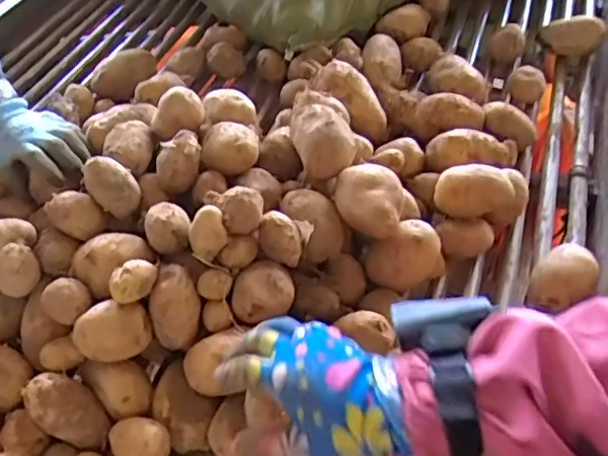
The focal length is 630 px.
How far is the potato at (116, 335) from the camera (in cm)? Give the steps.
Opposite edges: (71, 333), (152, 333)
True size ~ 7.5 cm
Apparent size = 152 - 71 = 81 px
Depth = focal length * true size / apparent size = 630 * 7.5 / 81 = 58.3 cm
